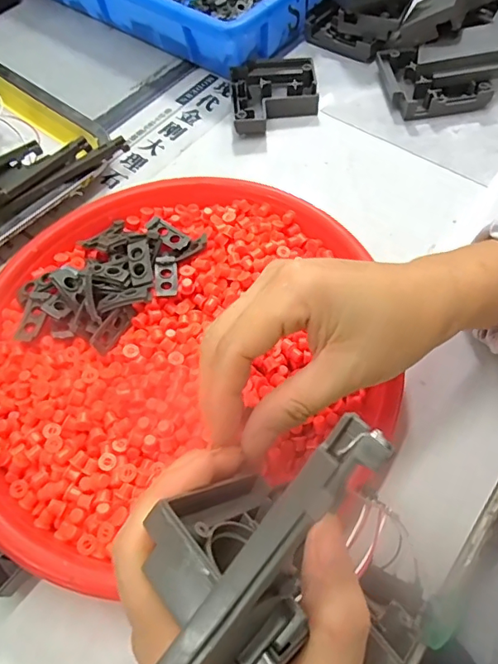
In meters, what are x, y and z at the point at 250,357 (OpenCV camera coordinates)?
(0.001, 0.010, 0.196)

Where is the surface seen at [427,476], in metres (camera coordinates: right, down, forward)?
(0.098, 0.079, 0.271)

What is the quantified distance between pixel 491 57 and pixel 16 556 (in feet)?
1.551

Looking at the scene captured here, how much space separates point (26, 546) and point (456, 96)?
44.2 centimetres

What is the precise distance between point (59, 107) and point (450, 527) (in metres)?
0.434

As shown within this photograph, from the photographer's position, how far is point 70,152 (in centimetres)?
37.4

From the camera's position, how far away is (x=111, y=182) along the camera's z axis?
0.405 metres

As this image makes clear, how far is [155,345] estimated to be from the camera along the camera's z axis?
29.9 cm

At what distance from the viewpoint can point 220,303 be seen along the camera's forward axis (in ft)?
1.029

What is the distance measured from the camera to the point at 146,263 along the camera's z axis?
0.313 m

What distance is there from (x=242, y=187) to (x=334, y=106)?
14.8cm

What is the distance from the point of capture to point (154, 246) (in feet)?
1.093

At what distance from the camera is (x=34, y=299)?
316 millimetres

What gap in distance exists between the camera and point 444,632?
23.9 cm

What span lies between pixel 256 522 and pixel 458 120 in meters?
0.373

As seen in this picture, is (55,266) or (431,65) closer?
(55,266)

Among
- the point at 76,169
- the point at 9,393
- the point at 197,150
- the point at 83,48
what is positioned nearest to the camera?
the point at 9,393

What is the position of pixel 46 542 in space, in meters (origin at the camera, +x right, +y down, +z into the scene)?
(-0.096, 0.100, 0.252)

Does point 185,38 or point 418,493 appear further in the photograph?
point 185,38

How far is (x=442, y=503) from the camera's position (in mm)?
265

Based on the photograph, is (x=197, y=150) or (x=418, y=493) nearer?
(x=418, y=493)

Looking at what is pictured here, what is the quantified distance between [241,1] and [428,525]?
0.499 meters

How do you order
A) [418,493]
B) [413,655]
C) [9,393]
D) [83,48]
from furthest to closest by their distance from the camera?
[83,48], [9,393], [418,493], [413,655]
